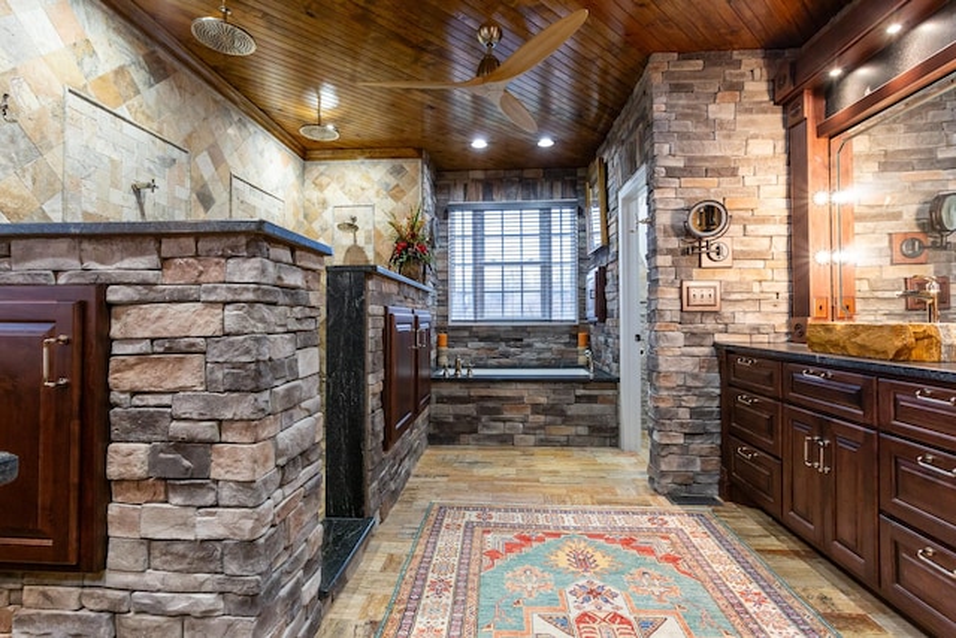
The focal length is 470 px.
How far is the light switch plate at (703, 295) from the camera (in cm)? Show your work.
Edge pixels: (681, 295), (720, 295)
Real size ≈ 25.1 cm
Size in pixels = 720 − 681 = 39 px
Depth = focal length × real size / size in pixels = 470 × 25.1 / 39 = 302.5 cm
